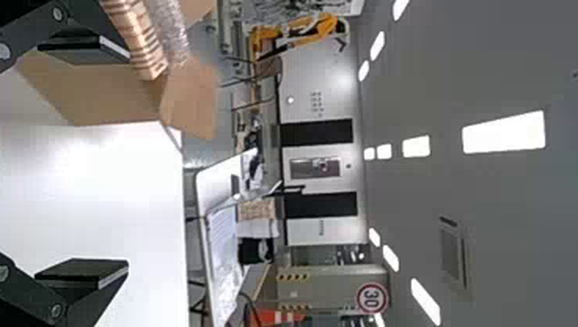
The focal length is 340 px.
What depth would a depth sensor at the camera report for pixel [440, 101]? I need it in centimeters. 433 centimeters
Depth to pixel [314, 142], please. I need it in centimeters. 916 centimeters
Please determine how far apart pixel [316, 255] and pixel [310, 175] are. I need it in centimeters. 234 centimeters
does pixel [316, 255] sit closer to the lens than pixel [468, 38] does No
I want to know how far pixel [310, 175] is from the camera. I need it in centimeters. 923 centimeters
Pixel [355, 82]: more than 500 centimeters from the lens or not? Yes
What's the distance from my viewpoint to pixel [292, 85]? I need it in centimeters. 903 centimeters
